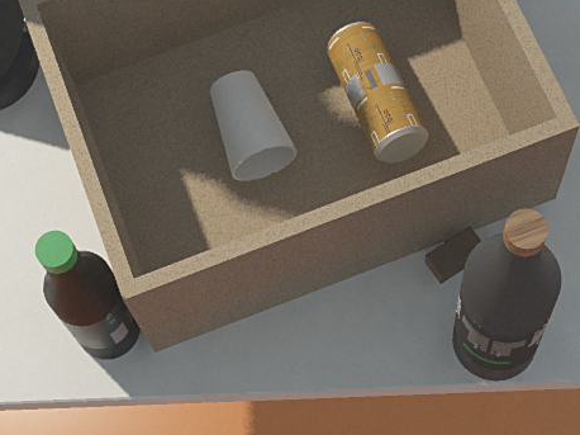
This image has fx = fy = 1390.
For this image, is the block at x=452, y=255 less than 2.1 ft away from the camera? Return JSON.
=> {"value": false}
nearer the camera? the bottle at x=507, y=298 or point x=251, y=45
Return JSON.
=> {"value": "bottle at x=507, y=298"}
Tell me the distance between the cup at x=250, y=127 and the block at x=452, y=255. [feet] Return JSON.
=> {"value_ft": 0.7}
